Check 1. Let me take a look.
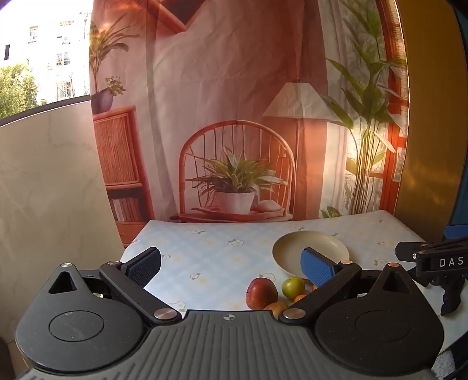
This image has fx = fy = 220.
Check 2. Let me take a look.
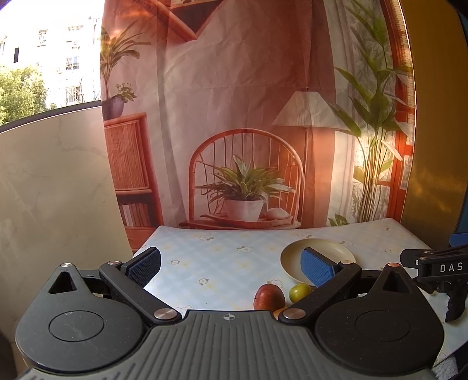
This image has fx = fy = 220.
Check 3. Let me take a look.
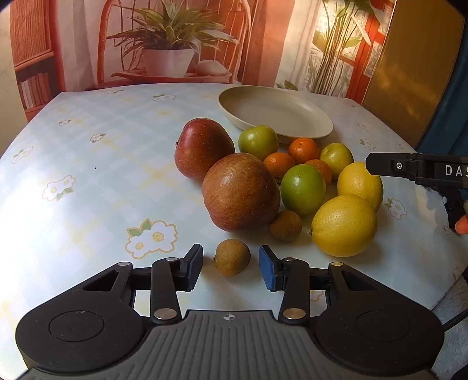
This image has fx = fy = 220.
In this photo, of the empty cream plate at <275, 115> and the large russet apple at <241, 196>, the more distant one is the empty cream plate.
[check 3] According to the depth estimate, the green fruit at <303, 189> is 17.2 cm from the camera.
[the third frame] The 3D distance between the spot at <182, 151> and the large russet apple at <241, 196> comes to 7.3 cm.
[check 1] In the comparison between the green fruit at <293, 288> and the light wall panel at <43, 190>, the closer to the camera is the green fruit.
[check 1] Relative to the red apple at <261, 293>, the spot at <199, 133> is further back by 34.4 cm.
